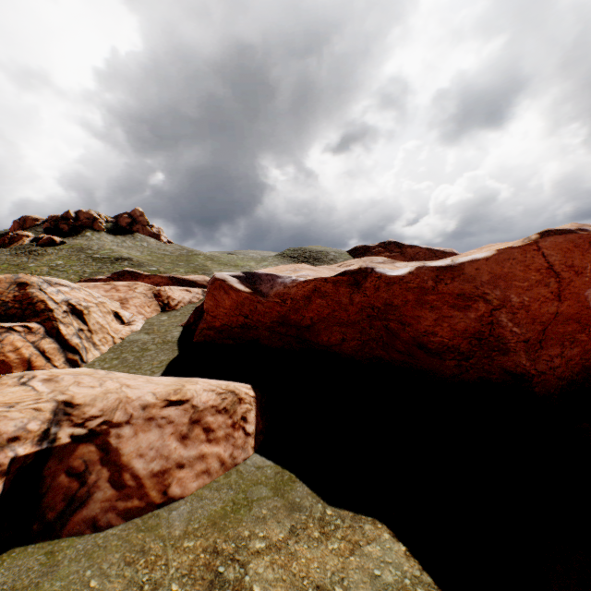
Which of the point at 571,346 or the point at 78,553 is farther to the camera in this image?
the point at 571,346

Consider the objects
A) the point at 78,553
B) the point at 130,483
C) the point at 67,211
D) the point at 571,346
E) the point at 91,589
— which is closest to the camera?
the point at 91,589

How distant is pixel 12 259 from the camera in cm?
4647

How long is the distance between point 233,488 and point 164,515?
226 cm

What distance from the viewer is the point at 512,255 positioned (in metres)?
14.0

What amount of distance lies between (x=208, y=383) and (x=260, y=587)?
7872 mm

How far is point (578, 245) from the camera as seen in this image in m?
13.9

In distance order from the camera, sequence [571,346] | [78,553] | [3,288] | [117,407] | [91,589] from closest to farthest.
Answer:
[91,589] < [78,553] < [117,407] < [571,346] < [3,288]

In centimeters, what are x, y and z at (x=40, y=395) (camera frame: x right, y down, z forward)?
(-952, 374, 1102)

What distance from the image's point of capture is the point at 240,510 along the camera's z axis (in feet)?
32.2

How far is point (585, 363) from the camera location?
1515 cm

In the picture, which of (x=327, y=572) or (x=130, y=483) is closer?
(x=327, y=572)

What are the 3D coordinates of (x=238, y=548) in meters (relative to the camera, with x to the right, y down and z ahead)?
(-1.66, 7.41, 8.64)

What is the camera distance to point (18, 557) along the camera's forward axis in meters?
8.16

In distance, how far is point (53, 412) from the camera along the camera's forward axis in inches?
406

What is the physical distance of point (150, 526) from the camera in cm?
928

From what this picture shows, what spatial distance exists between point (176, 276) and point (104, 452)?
98.4 feet

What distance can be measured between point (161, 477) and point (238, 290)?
479 inches

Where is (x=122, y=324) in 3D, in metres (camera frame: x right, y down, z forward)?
(-15.54, 2.61, 26.52)

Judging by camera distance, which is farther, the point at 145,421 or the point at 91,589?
the point at 145,421

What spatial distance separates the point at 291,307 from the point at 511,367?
12.4 metres

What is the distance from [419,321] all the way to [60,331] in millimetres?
22082

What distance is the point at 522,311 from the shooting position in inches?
559
